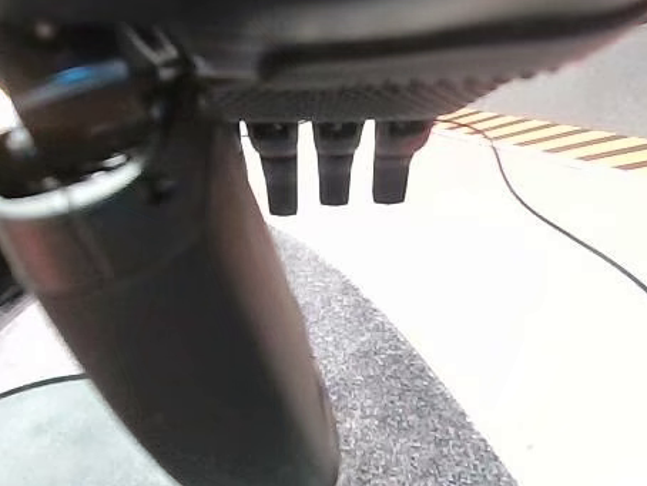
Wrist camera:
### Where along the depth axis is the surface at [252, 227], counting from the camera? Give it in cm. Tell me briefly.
About 6.8cm.

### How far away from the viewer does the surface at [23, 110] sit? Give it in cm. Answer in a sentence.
The surface at [23, 110] sits about 5.2cm away.

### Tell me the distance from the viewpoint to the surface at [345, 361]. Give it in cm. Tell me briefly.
Around 48.3cm.

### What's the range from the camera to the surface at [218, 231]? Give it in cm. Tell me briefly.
Roughly 6.2cm from the viewpoint.

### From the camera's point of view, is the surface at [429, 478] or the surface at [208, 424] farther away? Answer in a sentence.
The surface at [429, 478] sits farther back.

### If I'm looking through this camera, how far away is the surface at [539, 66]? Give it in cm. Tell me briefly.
5.8cm, roughly.

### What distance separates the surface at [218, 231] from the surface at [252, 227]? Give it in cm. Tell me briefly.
approx 0.8cm

